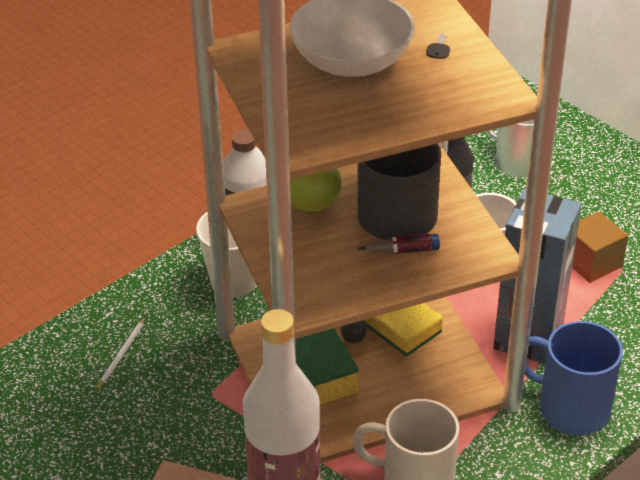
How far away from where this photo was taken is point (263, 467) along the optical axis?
141.6 centimetres

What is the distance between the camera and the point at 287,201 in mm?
1294

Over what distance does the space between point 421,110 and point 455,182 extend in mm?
259

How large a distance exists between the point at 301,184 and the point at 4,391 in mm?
448

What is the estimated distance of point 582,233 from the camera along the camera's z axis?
5.823 ft

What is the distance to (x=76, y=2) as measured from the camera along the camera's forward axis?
3.635 metres

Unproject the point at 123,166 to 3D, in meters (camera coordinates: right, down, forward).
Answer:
(-0.437, -0.163, 3.134)

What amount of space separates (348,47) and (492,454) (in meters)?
0.492

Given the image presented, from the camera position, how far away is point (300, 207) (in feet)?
5.058

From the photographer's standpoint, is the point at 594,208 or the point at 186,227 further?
the point at 186,227

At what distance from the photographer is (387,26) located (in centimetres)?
142.8

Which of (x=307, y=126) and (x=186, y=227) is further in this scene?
(x=186, y=227)

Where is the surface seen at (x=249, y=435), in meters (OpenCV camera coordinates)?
(-0.070, 0.194, 1.402)

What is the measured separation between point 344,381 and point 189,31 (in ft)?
6.759

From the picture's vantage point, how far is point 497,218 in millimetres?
1820

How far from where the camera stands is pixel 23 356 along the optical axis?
5.594 ft

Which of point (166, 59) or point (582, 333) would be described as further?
point (166, 59)
